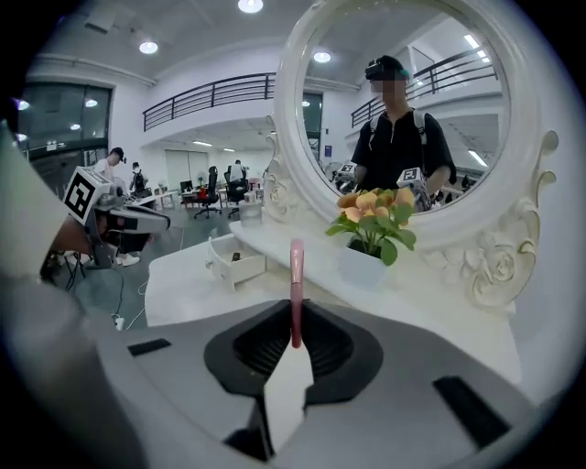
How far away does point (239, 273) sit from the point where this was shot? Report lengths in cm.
The depth is 30.0 cm.
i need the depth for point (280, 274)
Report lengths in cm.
The depth is 36.3 cm.
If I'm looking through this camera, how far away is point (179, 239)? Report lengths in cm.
The camera is 196.4 cm from point (179, 239).
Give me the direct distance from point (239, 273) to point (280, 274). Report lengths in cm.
Best guess: 11.0 cm.
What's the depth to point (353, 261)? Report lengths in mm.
It's 190 mm away.
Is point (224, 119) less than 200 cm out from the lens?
No
